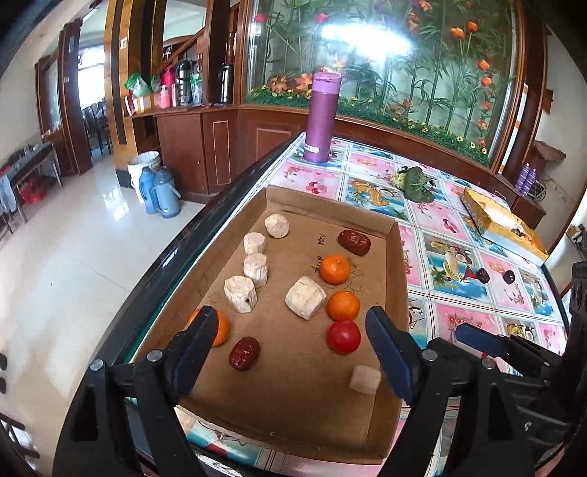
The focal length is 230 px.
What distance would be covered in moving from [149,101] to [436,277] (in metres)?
2.000

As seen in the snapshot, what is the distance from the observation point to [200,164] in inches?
54.92

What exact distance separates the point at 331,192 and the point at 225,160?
4.194 feet

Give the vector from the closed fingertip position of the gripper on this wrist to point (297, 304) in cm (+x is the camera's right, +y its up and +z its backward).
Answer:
(0.5, -1.7, -6.9)

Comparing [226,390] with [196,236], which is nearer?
[226,390]

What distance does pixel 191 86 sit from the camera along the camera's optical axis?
3.975ft

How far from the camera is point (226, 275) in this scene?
245 millimetres

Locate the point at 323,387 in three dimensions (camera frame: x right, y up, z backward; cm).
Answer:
(2.6, -12.0, -16.5)

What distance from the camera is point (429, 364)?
0.063m

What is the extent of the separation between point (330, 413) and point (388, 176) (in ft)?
1.702

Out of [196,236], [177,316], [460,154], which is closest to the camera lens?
[177,316]

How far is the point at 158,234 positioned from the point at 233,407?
1.494 m

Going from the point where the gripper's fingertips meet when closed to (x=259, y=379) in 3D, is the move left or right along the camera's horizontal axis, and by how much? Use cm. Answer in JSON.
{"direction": "left", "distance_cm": 2.8}

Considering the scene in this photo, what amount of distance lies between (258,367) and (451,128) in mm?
1626

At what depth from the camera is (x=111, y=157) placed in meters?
2.376

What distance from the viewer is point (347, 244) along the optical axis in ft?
0.936

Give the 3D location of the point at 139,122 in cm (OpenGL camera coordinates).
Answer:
(-129.7, 105.5, -136.8)

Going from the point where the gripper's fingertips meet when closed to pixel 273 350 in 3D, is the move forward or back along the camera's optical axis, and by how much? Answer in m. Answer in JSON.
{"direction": "forward", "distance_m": 0.057}

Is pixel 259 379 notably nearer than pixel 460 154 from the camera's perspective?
Yes

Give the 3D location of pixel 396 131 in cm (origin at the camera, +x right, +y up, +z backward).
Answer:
(61.3, 67.9, -110.4)

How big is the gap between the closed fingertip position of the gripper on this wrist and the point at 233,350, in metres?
0.081

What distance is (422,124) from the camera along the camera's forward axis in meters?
1.080

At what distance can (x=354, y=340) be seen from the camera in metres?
0.177

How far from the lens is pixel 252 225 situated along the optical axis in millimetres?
310

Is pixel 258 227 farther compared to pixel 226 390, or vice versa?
pixel 258 227

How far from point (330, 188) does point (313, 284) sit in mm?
265

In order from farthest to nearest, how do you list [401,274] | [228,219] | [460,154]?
1. [460,154]
2. [228,219]
3. [401,274]
